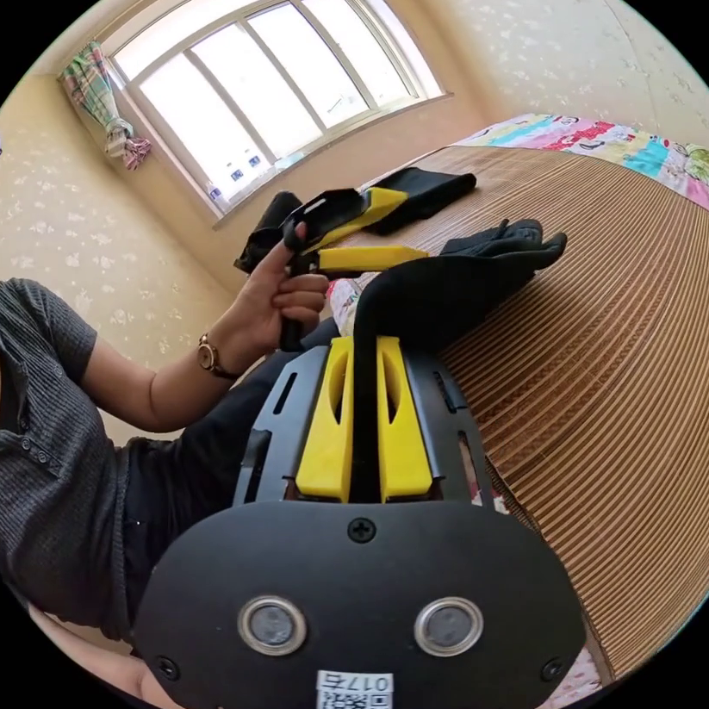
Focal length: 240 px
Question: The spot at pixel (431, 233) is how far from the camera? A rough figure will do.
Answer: Approximately 434 mm

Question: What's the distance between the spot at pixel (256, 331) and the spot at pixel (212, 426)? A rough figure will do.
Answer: Approximately 188 mm

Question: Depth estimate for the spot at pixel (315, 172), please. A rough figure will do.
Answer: Approximately 1243 mm

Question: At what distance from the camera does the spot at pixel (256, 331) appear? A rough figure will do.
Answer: Approximately 233 mm

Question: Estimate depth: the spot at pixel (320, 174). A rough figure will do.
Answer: Approximately 1252 mm

